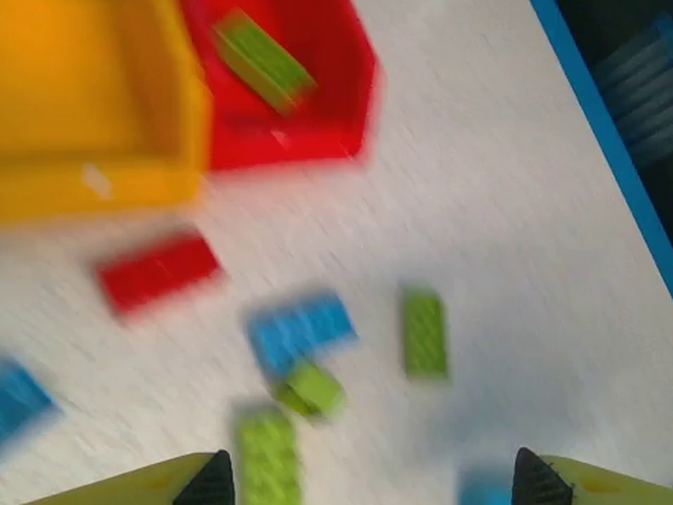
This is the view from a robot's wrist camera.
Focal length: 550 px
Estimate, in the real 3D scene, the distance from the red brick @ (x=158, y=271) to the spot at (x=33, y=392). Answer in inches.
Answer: 3.4
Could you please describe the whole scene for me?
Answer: Several toy bricks in green, blue and red lie on a light-colored surface, and a yellow bin and a red bin sit side by side at the upper left. The surface has a blue edge on the right with a darker area beyond it. The tips of a gripper reach in from the bottom, and the image is rather blurry.
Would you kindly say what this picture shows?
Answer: It is a blurry view of colorful toy bricks scattered on a pale surface near two plastic bins, with gripper fingers at the lower edge.
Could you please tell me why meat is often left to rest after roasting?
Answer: Resting lets the juices settle so that less of them run out when the meat is cut.
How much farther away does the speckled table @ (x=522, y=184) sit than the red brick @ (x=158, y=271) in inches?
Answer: 8.3
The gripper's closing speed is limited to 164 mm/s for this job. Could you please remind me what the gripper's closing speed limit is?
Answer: 164 mm/s.
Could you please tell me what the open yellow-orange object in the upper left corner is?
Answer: It looks like an open plastic bin or tray.
